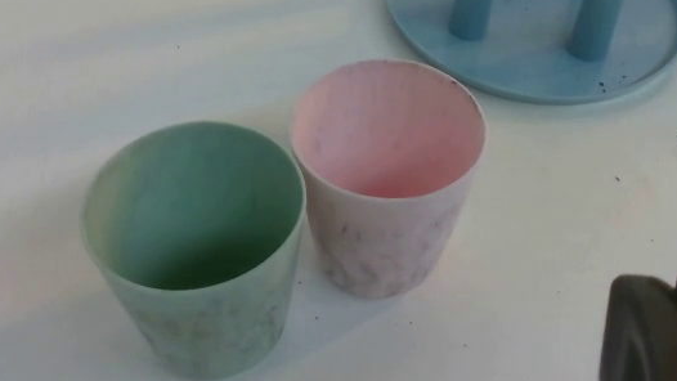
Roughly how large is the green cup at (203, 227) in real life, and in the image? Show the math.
True span ≈ 10.2 cm
Edge pixels: (143, 136), (278, 339)
Apparent span = sqrt((278 - 143)^2 + (339 - 136)^2) = 244 px
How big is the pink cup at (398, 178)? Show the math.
True span ≈ 10.1 cm
Edge pixels: (371, 60), (422, 281)
Apparent span = sqrt((422 - 371)^2 + (281 - 60)^2) = 227 px
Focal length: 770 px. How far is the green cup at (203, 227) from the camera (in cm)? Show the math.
Depth = focal length * true span / apparent span = 770 * 10.2 / 244 = 32.2 cm
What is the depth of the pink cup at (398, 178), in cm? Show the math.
Depth = focal length * true span / apparent span = 770 * 10.1 / 227 = 34.3 cm
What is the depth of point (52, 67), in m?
0.444
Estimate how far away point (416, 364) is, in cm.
32.6
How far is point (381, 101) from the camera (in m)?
0.333
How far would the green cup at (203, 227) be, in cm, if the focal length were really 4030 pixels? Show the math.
Depth = focal length * true span / apparent span = 4030 * 10.2 / 244 = 168.5 cm
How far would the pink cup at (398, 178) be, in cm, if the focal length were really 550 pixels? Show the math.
Depth = focal length * true span / apparent span = 550 * 10.1 / 227 = 24.5 cm
